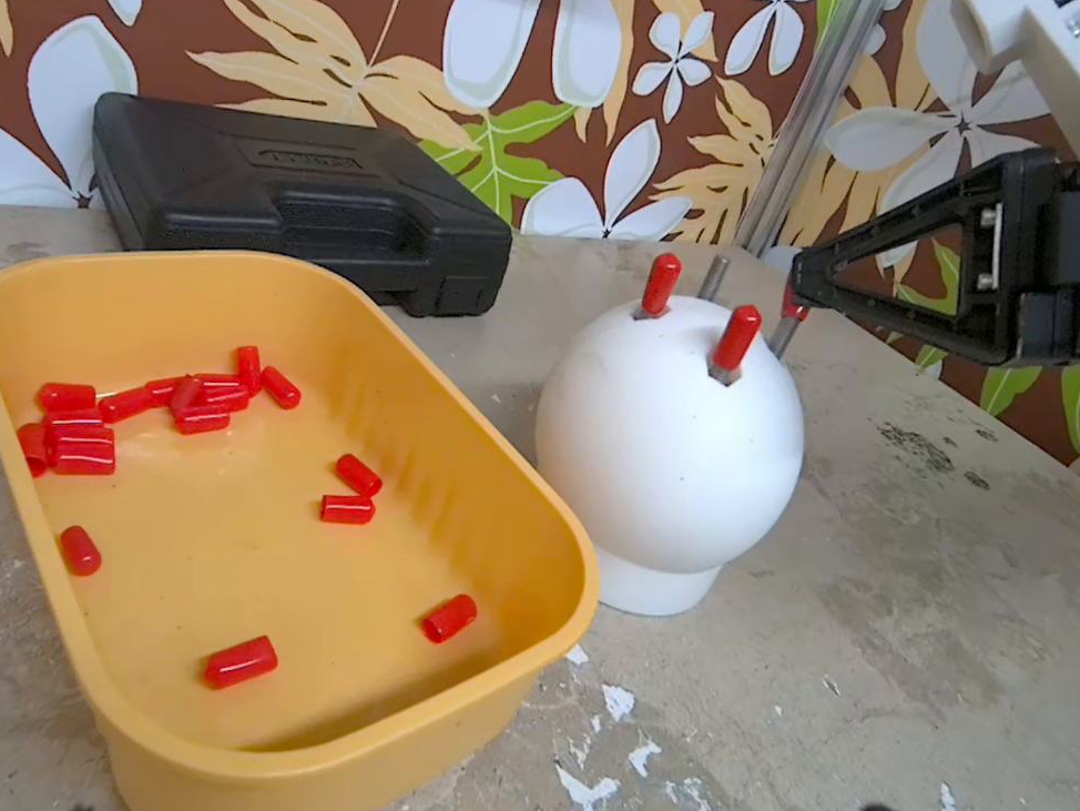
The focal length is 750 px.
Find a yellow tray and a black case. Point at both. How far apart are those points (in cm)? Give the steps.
Yellow tray: pixel (245, 768), depth: about 16.7 cm
Black case: pixel (334, 195), depth: about 46.3 cm
Offset in the image plane: about 21.1 cm
Depth offset = 46.3 - 16.7 = 29.6 cm
Total distance = sqrt(offset in the image plane^2 + depth offset^2) = sqrt(21.1^2 + 29.6^2) = 36.4 cm
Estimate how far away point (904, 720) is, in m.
0.334
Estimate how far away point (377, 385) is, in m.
0.350
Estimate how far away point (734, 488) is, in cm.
29.5
